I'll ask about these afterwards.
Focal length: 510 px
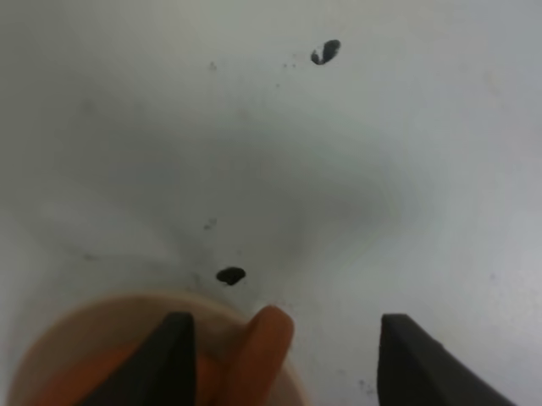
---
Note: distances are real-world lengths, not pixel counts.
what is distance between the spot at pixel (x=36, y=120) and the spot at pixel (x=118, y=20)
The distance is about 0.041 m.

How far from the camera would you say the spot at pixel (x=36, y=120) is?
Roughly 0.163 m from the viewpoint.

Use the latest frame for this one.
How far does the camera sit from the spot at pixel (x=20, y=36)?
It's about 0.159 m away.

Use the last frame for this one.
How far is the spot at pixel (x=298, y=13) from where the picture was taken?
The depth is 0.147 m.

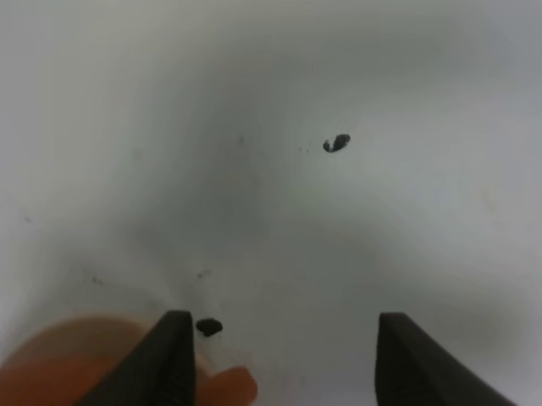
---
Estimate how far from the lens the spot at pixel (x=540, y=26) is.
Its depth is about 0.158 m.

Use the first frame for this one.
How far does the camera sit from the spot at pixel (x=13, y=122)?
Approximately 0.163 m.

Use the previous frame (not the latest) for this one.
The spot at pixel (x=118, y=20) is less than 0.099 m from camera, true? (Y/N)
N.

